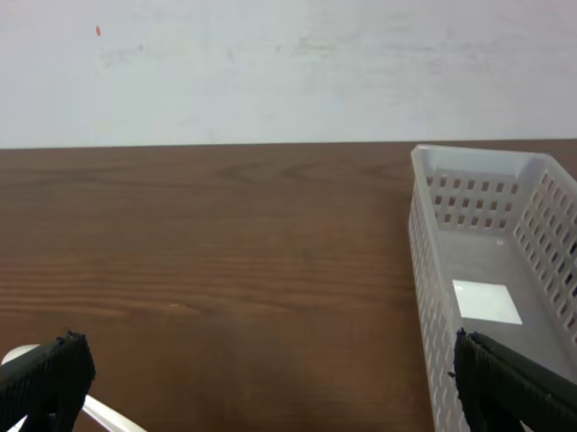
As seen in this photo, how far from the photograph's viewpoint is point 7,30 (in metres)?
0.50

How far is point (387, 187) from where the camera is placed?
49.7 centimetres

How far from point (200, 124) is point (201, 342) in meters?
0.39

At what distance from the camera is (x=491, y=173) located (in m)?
0.38

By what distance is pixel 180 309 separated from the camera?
318mm

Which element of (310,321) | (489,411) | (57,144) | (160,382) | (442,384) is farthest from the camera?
(57,144)

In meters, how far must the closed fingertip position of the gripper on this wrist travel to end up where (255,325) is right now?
0.22

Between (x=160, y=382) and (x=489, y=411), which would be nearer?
(x=489, y=411)

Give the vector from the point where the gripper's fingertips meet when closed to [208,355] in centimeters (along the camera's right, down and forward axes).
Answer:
(-5.3, 6.8, 18.6)

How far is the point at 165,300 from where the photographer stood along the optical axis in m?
0.33

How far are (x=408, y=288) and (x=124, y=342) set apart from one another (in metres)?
0.24

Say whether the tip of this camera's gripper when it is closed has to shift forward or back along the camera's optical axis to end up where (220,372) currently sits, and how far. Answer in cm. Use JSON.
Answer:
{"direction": "forward", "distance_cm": 17.5}

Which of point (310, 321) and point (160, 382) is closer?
point (160, 382)

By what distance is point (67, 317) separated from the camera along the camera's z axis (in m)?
0.31

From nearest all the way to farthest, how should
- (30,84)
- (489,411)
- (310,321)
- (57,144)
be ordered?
(489,411), (310,321), (30,84), (57,144)

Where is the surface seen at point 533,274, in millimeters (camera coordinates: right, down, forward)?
(214, 51, 351)

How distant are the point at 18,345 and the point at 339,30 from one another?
1.677 ft

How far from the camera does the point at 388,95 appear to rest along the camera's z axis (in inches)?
23.27

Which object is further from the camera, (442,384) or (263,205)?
(263,205)

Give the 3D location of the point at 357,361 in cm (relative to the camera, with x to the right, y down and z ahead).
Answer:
(4.9, 10.5, 28.2)

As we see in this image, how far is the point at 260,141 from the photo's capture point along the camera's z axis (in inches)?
24.08

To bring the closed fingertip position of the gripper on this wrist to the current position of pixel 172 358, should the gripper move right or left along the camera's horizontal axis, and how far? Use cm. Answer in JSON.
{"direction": "left", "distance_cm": 7.9}

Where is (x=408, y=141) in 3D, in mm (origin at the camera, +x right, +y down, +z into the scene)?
(187, -119, 626)

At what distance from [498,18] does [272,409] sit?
0.58 m

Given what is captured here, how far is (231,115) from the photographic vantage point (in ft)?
1.92

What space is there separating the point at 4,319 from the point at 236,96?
1.327 feet
